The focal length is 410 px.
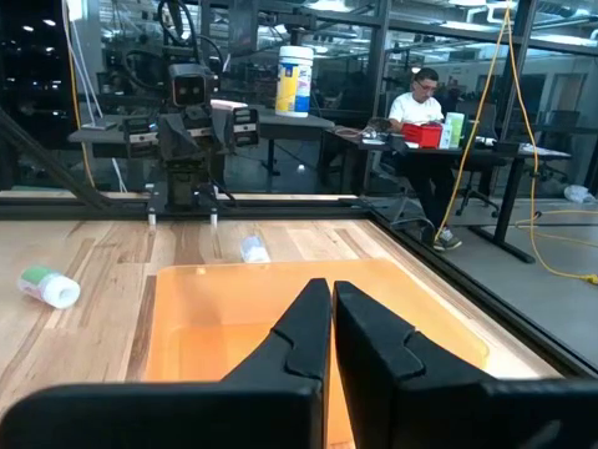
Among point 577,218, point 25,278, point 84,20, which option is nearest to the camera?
point 25,278

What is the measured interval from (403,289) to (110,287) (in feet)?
1.135

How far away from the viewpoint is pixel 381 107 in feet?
12.827

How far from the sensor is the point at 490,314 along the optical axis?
0.490 meters

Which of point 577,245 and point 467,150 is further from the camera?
point 577,245

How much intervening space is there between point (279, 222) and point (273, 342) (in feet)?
2.295

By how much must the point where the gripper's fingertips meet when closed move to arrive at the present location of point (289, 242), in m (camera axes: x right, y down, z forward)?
(-0.025, 0.011, 0.564)

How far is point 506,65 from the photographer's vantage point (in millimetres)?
4072

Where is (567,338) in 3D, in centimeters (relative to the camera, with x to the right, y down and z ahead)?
(144.8, 61.5, 215.8)

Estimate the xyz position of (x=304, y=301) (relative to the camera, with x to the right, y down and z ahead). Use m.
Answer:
(0.001, 0.017, 0.091)

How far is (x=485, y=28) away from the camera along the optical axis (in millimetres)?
4059

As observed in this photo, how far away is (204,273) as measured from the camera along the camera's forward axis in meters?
0.411

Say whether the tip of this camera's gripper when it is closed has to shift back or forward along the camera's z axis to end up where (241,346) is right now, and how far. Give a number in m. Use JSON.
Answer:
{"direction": "forward", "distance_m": 0.287}

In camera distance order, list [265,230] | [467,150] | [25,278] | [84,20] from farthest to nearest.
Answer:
1. [84,20]
2. [467,150]
3. [265,230]
4. [25,278]

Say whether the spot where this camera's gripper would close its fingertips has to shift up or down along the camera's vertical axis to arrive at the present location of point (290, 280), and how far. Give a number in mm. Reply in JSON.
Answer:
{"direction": "down", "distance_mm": 40}

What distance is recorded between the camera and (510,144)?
10.029 feet

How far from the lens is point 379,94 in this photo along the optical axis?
3.874 metres

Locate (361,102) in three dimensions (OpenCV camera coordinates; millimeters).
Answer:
(613, -1180, 3927)

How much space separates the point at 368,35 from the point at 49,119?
2977 mm

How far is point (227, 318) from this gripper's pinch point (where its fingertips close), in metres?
0.340

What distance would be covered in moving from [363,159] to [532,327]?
2906mm

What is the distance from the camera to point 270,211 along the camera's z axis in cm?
79.7

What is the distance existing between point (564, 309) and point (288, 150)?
2406mm

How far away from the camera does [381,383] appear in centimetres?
6.3

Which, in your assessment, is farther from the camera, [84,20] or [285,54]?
[84,20]

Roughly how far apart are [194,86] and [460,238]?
3.439 m
